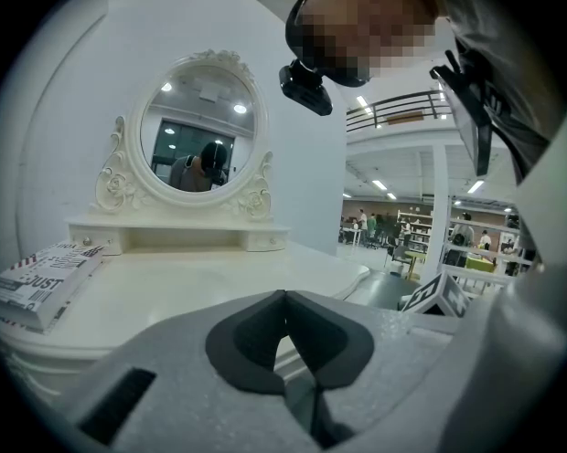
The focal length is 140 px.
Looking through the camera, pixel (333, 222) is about 101.9 centimeters away.
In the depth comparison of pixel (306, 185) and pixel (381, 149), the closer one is pixel (306, 185).
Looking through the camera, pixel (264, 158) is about 56.2 centimeters away.
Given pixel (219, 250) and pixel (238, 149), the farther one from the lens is pixel (238, 149).
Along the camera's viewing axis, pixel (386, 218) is 407.7 centimeters out.
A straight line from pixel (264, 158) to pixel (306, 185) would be 30.8 centimeters long.
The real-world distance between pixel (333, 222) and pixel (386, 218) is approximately 438.9 centimeters.
